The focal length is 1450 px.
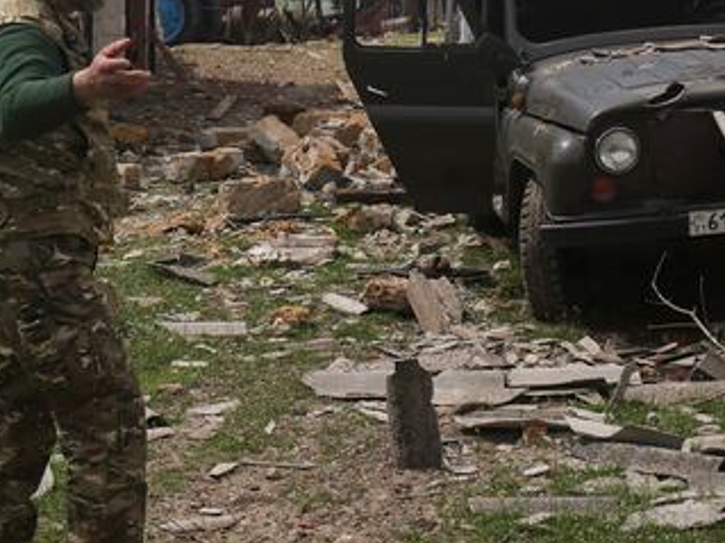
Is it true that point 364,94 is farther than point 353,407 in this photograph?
Yes

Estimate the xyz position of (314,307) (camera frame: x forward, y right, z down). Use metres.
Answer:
(8.09, -0.26, 0.20)

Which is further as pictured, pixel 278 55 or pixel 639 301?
pixel 278 55

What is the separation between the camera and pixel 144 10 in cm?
1704

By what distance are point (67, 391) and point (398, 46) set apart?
4531 millimetres

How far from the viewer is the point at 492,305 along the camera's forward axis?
7724mm

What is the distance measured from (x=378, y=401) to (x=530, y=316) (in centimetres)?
138

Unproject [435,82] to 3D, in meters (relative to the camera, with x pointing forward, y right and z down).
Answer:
(7.86, 0.40, -1.03)

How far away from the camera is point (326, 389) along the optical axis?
640 centimetres

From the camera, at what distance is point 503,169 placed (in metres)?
7.76

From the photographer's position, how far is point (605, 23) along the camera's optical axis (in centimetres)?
788

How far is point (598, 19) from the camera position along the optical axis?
311 inches

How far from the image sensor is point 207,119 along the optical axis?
15.4 metres

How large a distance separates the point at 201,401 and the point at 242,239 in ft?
11.9

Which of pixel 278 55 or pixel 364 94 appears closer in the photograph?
pixel 364 94

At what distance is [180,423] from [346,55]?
2554 mm

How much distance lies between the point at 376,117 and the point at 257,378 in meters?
1.90

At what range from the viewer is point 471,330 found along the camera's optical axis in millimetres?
7234

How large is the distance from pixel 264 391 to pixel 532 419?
129 centimetres

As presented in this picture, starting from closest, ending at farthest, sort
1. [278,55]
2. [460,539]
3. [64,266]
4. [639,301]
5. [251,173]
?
[64,266], [460,539], [639,301], [251,173], [278,55]

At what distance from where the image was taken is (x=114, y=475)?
3863mm

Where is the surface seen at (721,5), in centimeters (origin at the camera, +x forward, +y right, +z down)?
(787, 199, -147)

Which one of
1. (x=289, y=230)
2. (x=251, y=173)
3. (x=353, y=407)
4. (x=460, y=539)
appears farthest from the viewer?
(x=251, y=173)
